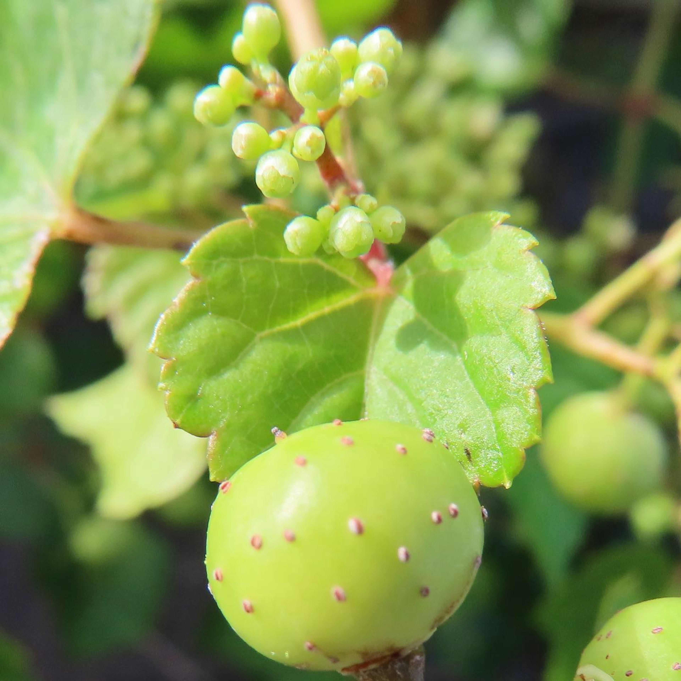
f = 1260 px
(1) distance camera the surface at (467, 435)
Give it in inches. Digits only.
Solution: 1.9
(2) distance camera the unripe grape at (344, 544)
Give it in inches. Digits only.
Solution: 1.6
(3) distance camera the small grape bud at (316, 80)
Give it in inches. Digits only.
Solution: 1.9
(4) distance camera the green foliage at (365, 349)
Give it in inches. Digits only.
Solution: 2.1
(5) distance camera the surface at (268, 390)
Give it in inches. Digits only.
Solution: 2.0
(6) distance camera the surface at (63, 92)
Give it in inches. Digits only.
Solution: 2.5
